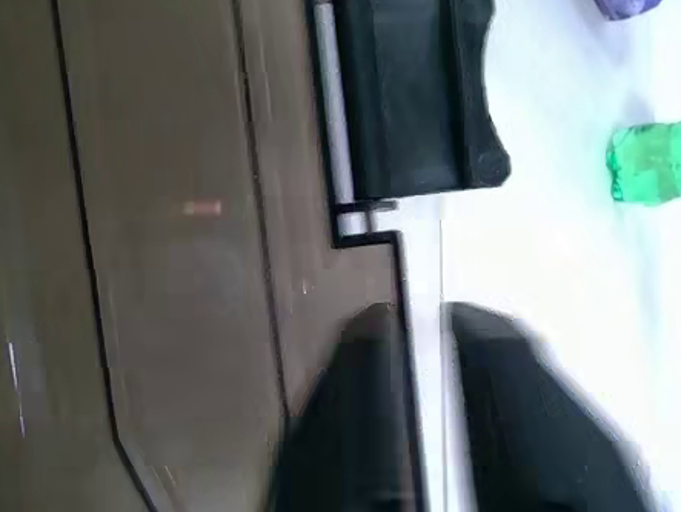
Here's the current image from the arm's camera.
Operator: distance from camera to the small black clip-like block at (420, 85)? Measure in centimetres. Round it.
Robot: 11 centimetres from the camera.
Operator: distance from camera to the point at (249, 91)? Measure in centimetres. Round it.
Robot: 12 centimetres from the camera.
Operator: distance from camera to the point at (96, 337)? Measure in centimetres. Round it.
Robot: 12 centimetres from the camera.
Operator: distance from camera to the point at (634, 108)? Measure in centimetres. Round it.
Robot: 55 centimetres from the camera.
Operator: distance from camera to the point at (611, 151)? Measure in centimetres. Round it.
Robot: 48 centimetres from the camera.
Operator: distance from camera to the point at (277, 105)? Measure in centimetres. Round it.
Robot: 12 centimetres from the camera.
